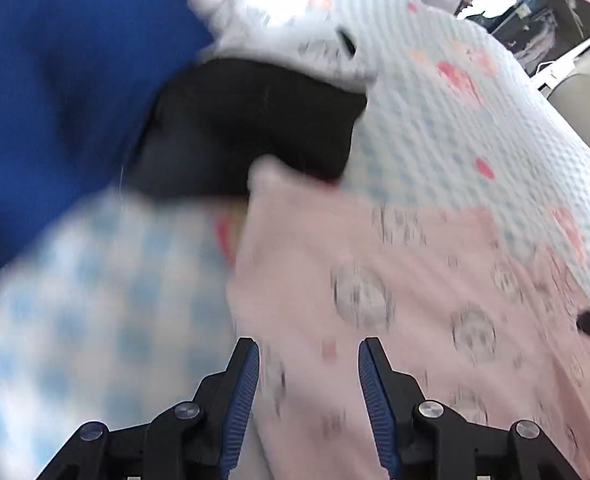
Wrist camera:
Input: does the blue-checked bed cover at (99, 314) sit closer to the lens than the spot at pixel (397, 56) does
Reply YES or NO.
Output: YES
